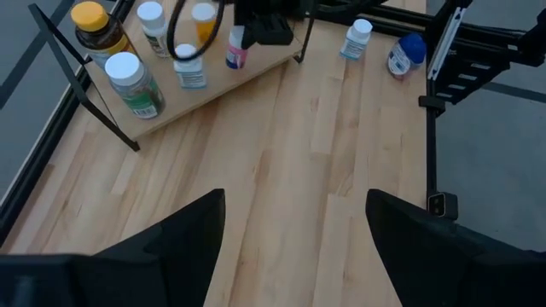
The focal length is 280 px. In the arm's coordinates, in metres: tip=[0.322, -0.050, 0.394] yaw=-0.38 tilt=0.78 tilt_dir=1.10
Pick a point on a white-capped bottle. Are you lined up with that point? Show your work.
White-capped bottle: at (188, 69)
Spot straight below the gripper: (261, 263)
Error right in the image ≈ -0.138 m
Error up in the image ≈ 0.307 m
Image right, in the arm's axes = (cos(yaw), sin(yaw)) = (cos(-0.38), sin(-0.38)) = (0.929, -0.371)
Image up, in the arm's axes = (-sin(yaw), cos(yaw)) = (0.371, 0.929)
Move = error right × image right + error up × image up = -0.138 × (0.929, -0.371) + 0.307 × (0.371, 0.929) = (-0.014, 0.336) m
Target = tip + move = (0.322, -0.050) + (-0.014, 0.336) = (0.308, 0.286) m
Distance to move = √((-0.014)² + 0.336²) = 0.336 m
Lined up (within 0.02 m)? 0.336 ≥ 0.02, so no
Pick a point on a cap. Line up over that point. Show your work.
Cap: at (124, 67)
Spot straight below the gripper: (261, 263)
Error right in the image ≈ -0.217 m
Error up in the image ≈ 0.260 m
Image right, in the arm's axes = (cos(yaw), sin(yaw)) = (cos(-0.38), sin(-0.38)) = (0.929, -0.371)
Image up, in the arm's axes = (-sin(yaw), cos(yaw)) = (0.371, 0.929)
Move = error right × image right + error up × image up = -0.217 × (0.929, -0.371) + 0.260 × (0.371, 0.929) = (-0.105, 0.322) m
Target = tip + move = (0.322, -0.050) + (-0.105, 0.322) = (0.217, 0.272) m
Distance to move = √((-0.105)² + 0.322²) = 0.339 m
Lined up before the move (within 0.02 m)? 0.339 ≥ 0.02, so no
